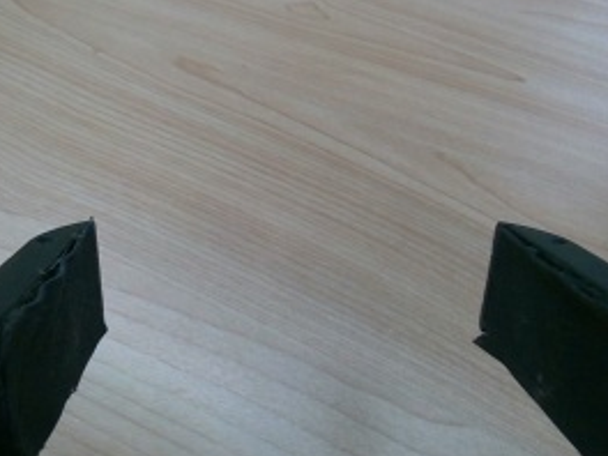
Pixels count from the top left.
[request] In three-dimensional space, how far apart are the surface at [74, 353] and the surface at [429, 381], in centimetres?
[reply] 11.6
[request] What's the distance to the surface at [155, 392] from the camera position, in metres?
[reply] 0.150
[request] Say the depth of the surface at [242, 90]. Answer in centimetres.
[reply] 20.9
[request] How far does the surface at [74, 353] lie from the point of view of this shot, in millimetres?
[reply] 82
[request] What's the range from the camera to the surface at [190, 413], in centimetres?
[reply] 14.9
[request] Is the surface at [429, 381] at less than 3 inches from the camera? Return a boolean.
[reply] False
